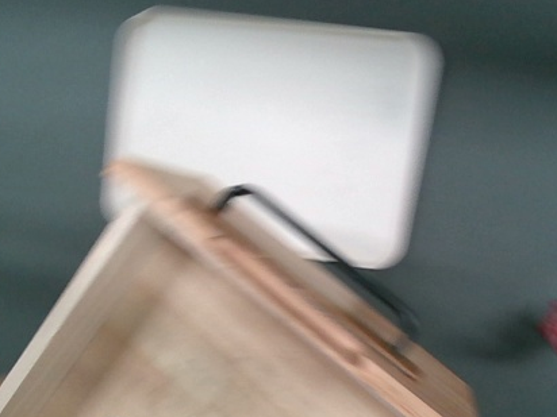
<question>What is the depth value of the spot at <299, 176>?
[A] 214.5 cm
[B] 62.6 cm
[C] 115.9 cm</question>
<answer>B</answer>
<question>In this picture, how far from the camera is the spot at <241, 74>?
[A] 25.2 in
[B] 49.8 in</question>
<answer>A</answer>
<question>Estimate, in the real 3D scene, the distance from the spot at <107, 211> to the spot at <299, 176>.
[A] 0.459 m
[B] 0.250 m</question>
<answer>B</answer>
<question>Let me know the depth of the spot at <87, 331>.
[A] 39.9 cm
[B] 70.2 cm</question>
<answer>A</answer>
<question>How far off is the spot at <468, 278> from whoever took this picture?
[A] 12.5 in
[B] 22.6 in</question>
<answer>B</answer>
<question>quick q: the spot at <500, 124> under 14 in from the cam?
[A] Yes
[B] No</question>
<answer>B</answer>
